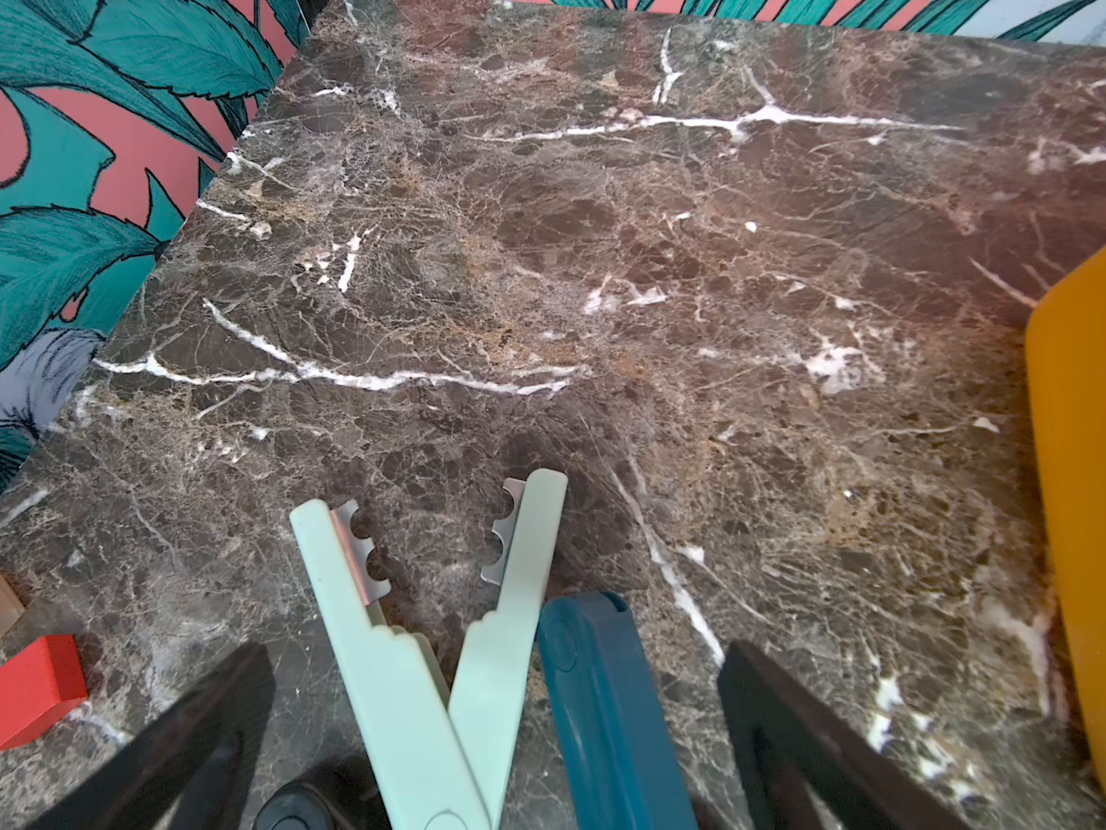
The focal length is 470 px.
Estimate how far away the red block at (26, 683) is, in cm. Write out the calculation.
Actual size: about 3.3 cm
Edges: (9, 660), (55, 723)
Apparent size = sqrt((55 - 9)^2 + (723 - 660)^2) = 78 px
Depth = focal length * actual size / apparent size = 470 * 3.3 / 78 = 19.9 cm
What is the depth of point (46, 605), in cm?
22.7
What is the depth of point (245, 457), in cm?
24.4
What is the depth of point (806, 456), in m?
0.211
